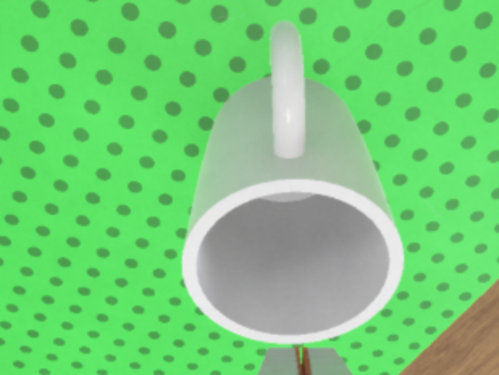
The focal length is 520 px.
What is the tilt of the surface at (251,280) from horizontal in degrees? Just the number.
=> 89
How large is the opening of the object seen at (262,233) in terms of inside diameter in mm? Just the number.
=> 64
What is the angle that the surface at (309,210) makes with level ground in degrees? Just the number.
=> 86
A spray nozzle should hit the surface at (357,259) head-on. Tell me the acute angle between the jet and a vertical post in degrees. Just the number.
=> 89
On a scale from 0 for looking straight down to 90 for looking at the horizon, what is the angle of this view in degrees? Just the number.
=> 35
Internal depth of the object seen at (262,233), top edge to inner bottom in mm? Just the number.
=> 79
